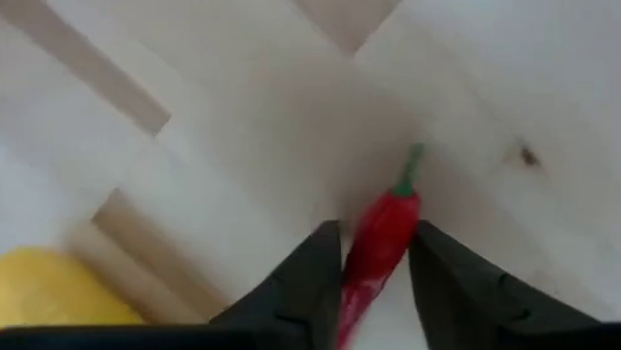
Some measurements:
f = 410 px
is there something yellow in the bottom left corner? yes, part of a rounded yellow thing shows there.
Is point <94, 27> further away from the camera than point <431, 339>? Yes
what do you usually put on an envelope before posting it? a stamp
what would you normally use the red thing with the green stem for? it looks like a chilli pepper, which is used to add heat and flavour to food.
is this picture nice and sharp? no, it's pretty blurry and soft all over.
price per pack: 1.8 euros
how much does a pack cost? 1.8 euros
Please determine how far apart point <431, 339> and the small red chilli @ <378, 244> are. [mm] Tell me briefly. I'd say 24 millimeters.
